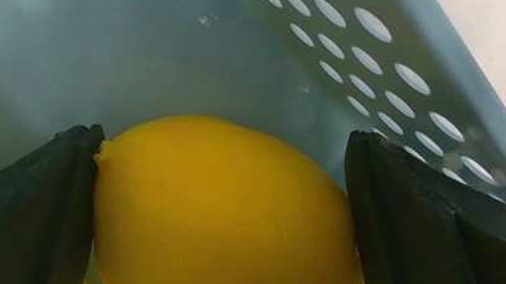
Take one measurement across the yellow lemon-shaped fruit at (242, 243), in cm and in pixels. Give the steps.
True size ~ 6.0 cm
Opposite edges: (94, 243), (354, 243)
Size in the image = 354 - 94 = 260 px
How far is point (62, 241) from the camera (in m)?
0.112
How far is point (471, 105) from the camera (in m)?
0.102
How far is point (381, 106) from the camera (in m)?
0.146
